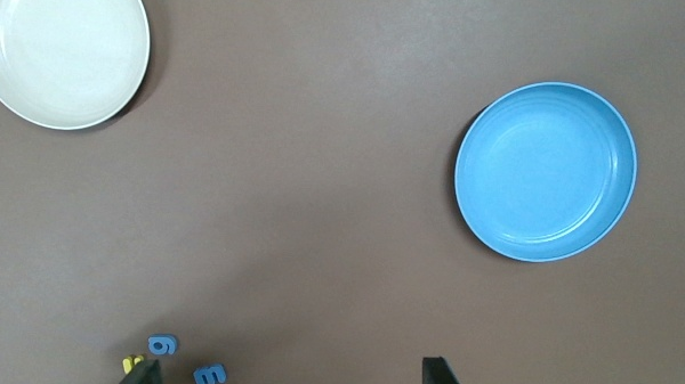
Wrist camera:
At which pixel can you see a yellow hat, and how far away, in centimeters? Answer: I can't spot any yellow hat.
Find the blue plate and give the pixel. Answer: (544, 172)
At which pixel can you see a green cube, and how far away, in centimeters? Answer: I don't see any green cube in this image.
